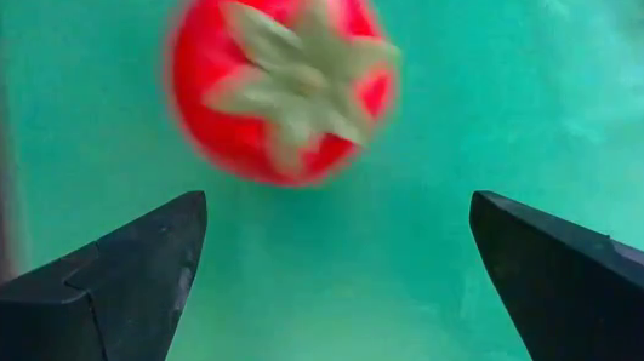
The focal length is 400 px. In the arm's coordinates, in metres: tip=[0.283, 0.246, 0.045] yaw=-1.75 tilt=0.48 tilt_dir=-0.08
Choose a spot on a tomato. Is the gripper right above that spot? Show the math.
Tomato: pixel (284, 56)
Spot straight below the gripper: (343, 207)
Offset right in the picture ≈ -0.017 m
Offset up in the picture ≈ 0.042 m
Picture right, in the arm's axes = (cos(yaw), sin(yaw)) = (cos(-1.75), sin(-1.75)) = (-0.178, -0.984)
Picture up, in the arm's axes = (-sin(yaw), cos(yaw)) = (0.984, -0.178)
Move = offset right * picture right + offset up * picture up = -0.017 * (-0.178, -0.984) + 0.042 * (0.984, -0.178) = (0.044, 0.009) m
New position = tip + move = (0.283, 0.246) + (0.044, 0.009) = (0.327, 0.255) m
Length of the move = sqrt(0.044^2 + 0.009^2) = 0.045 m
Lined up (within 0.02 m)? 0.045 >= 0.02, so no
